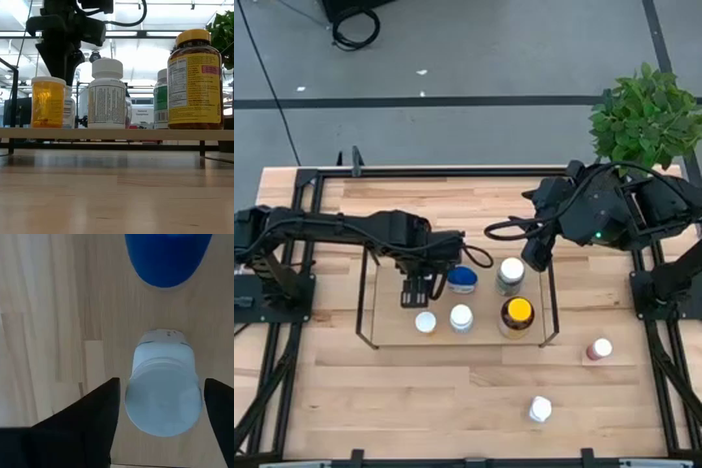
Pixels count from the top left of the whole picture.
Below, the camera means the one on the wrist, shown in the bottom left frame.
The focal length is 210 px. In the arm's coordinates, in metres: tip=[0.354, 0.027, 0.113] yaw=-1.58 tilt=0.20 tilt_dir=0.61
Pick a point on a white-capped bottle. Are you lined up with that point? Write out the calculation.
White-capped bottle: pixel (164, 392)
Going straight down, the gripper lands at: (166, 389)
Gap right in the image ≈ -0.001 m
Gap up in the image ≈ 0.002 m
Image right, in the arm's axes = (cos(yaw), sin(yaw)) = (cos(-1.58), sin(-1.58)) = (-0.009, -1.000)
Image up, in the arm's axes = (-sin(yaw), cos(yaw)) = (1.000, -0.009)
Move = gap right * image right + gap up * image up = -0.001 * (-0.009, -1.000) + 0.002 * (1.000, -0.009) = (0.002, 0.001) m
Goal = tip + move = (0.354, 0.027) + (0.002, 0.001) = (0.356, 0.028) m
Distance to move = sqrt(0.002^2 + 0.001^2) = 0.002 m
Lined up (within 0.02 m)? 0.002 < 0.02, so yes
